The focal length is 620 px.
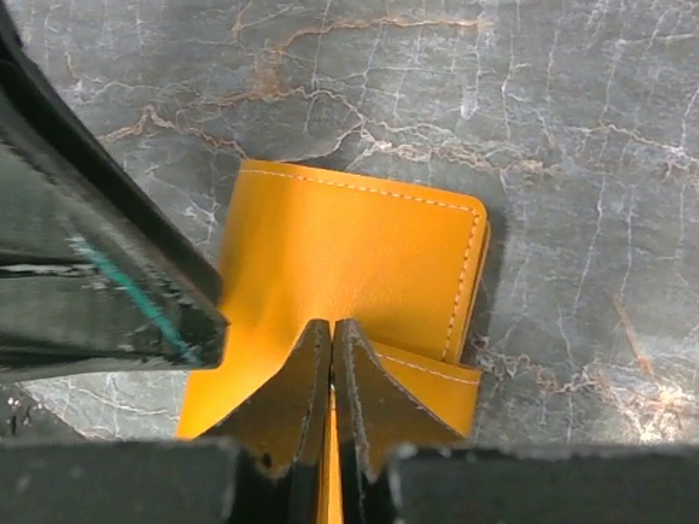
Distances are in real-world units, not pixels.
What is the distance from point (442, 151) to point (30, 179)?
0.349ft

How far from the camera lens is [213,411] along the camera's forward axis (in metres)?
0.169

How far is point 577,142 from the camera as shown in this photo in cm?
16.3

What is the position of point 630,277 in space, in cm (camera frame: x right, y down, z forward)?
(7.1, 0.4, 15.6)

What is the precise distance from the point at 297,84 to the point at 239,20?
3.2cm

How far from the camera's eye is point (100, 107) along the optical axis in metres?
0.218

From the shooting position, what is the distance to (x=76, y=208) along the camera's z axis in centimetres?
12.1

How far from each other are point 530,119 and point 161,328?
110mm

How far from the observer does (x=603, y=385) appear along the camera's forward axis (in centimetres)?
15.7

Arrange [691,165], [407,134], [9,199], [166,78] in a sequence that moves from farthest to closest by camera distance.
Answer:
[166,78] > [407,134] > [691,165] > [9,199]

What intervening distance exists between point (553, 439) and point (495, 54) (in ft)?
0.346

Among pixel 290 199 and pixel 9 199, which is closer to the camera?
pixel 9 199

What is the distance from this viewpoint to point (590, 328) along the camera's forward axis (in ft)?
0.520

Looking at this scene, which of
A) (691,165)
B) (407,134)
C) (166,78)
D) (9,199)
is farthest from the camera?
(166,78)

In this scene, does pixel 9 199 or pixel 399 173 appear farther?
pixel 399 173

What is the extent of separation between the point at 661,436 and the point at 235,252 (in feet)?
0.395

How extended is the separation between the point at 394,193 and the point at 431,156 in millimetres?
24

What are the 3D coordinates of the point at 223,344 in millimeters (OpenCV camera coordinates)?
(-30, 19, 144)

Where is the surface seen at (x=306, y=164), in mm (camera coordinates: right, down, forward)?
(-13, -30, 189)

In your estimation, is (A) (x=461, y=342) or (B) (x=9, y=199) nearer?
(B) (x=9, y=199)

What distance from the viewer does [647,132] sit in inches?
6.19

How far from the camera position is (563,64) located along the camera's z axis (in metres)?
0.165

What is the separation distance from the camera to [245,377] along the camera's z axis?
0.549 ft
